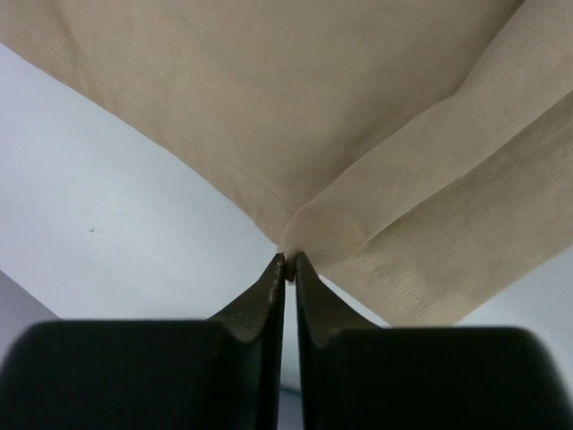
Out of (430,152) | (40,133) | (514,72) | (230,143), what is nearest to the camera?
(514,72)

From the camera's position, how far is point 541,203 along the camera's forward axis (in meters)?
0.14

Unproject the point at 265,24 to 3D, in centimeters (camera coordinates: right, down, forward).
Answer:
(-1.1, -8.2, 15.0)

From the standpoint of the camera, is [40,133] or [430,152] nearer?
[430,152]

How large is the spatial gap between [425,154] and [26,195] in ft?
1.15

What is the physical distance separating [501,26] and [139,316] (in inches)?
13.47

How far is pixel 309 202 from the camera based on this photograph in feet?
0.57

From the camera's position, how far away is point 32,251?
37.3cm

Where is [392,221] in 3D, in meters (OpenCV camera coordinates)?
(0.045, 0.002, 0.158)

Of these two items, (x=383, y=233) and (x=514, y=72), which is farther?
(x=383, y=233)

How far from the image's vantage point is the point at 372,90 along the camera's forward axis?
145 millimetres

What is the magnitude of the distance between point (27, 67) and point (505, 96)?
0.924ft

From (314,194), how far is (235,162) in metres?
0.05

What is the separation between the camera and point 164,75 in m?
0.18

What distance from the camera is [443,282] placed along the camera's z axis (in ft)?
0.54

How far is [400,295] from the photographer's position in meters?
0.17

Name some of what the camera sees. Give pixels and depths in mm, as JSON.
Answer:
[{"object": "tan fabric", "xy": [313, 107], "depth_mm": 159}]

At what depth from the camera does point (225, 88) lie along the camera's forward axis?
173 millimetres
